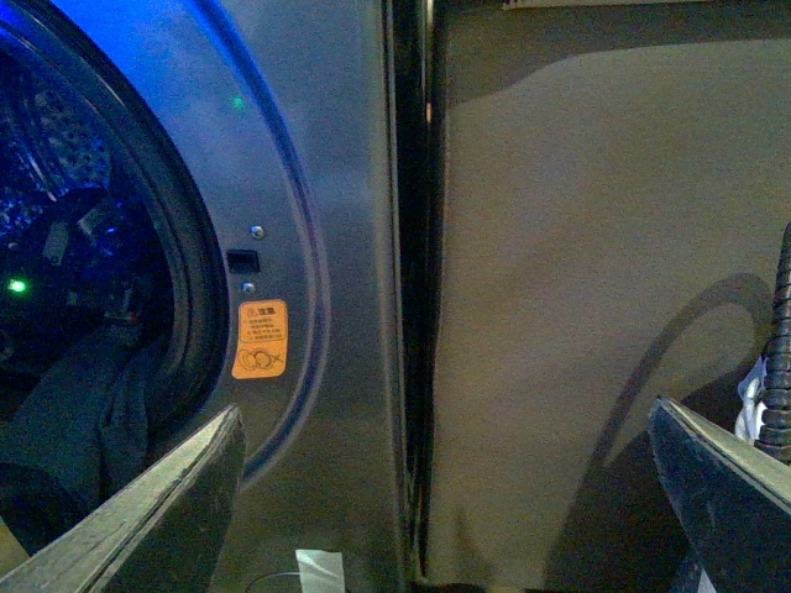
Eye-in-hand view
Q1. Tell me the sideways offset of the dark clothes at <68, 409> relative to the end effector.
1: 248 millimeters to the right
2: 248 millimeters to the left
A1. 2: 248 millimeters to the left

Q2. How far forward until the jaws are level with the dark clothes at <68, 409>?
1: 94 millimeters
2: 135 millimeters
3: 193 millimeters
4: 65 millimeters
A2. 3: 193 millimeters

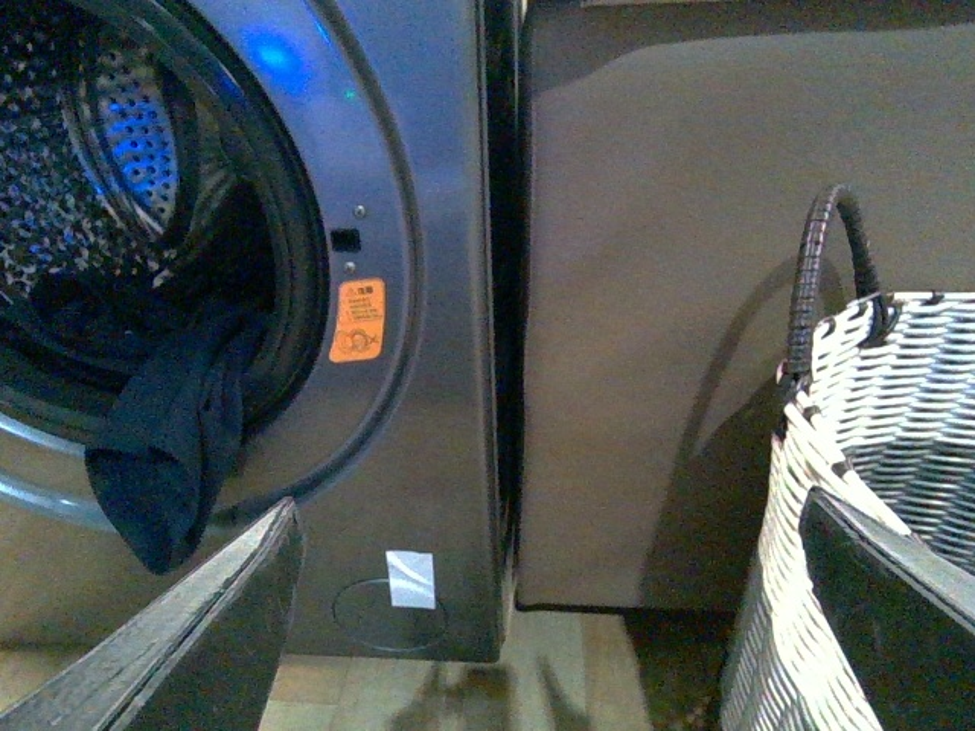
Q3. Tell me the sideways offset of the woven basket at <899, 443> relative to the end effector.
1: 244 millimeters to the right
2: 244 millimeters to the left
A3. 1: 244 millimeters to the right

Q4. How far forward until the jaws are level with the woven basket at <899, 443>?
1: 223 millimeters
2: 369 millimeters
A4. 1: 223 millimeters

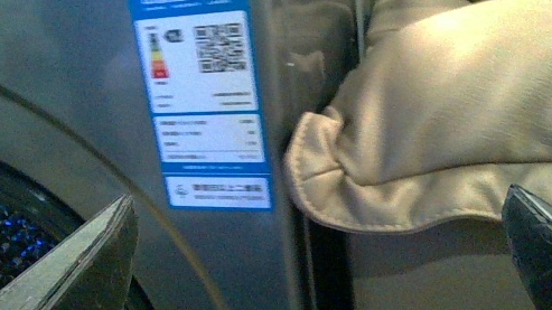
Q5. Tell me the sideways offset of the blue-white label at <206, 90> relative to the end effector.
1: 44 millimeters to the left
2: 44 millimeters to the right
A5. 1: 44 millimeters to the left

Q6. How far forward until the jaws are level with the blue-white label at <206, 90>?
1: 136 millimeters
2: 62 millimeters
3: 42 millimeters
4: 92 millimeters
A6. 1: 136 millimeters

